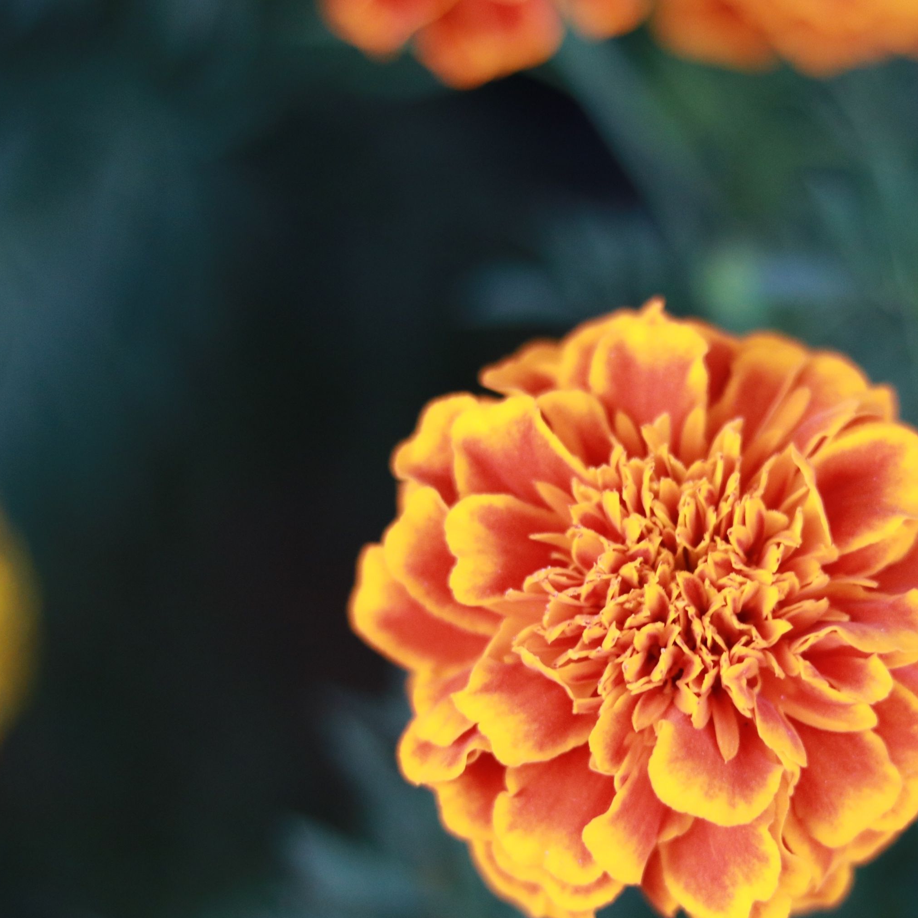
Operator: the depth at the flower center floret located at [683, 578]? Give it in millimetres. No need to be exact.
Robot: Approximately 141 millimeters.
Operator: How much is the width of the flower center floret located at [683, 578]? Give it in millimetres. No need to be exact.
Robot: Approximately 23 millimeters.
